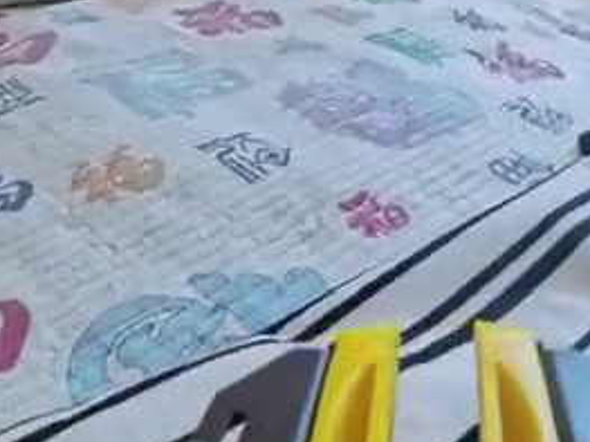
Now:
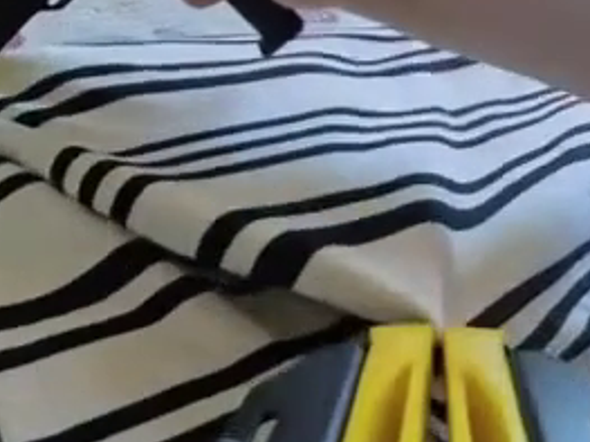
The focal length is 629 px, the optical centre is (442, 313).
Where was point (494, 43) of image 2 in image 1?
moved
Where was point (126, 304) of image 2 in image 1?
out of view
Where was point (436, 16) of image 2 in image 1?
moved
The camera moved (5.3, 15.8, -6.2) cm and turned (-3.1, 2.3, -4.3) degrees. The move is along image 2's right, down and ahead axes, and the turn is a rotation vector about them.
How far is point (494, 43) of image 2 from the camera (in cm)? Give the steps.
In image 1: it moved, so can't triangulate
Estimated depth ≈ 24.4 cm
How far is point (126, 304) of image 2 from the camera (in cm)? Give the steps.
In image 1: out of view, so can't triangulate
Estimated depth ≈ 21.1 cm
